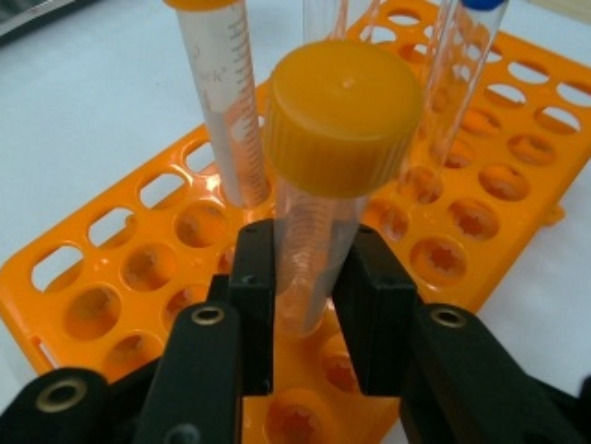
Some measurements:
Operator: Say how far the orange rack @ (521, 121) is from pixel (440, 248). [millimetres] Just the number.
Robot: 74
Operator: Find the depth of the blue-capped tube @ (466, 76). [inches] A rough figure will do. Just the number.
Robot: 5
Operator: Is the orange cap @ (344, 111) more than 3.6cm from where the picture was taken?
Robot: Yep
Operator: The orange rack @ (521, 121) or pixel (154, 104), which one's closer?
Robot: orange rack @ (521, 121)
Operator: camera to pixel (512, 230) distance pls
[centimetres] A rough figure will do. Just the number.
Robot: 14
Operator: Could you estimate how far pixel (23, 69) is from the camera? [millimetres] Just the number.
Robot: 257
